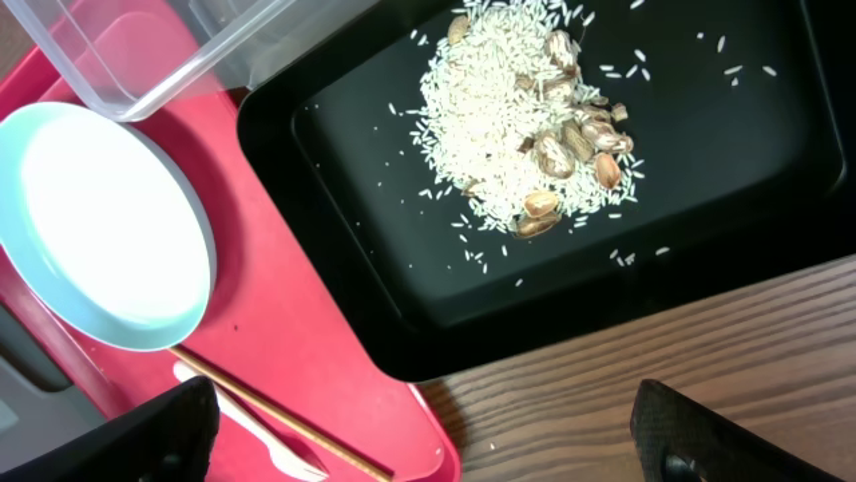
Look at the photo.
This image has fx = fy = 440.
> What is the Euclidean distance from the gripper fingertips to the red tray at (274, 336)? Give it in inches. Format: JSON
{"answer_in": 10.1}
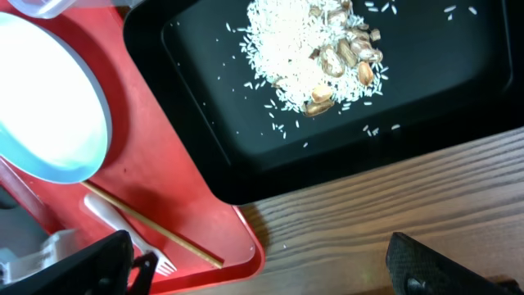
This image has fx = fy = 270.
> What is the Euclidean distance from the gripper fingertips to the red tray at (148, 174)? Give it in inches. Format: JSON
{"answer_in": 9.9}
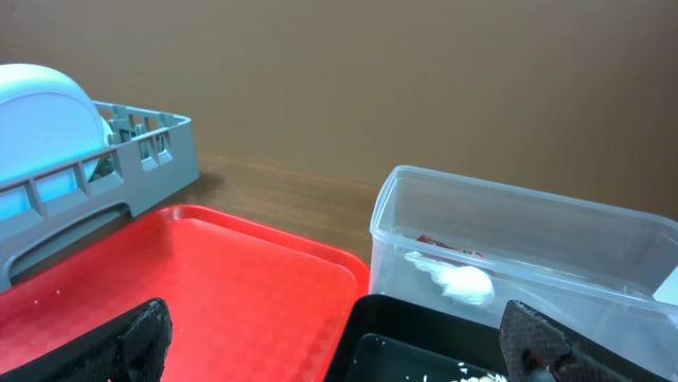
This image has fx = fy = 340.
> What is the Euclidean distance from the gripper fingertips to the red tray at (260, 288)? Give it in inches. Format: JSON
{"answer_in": 11.4}
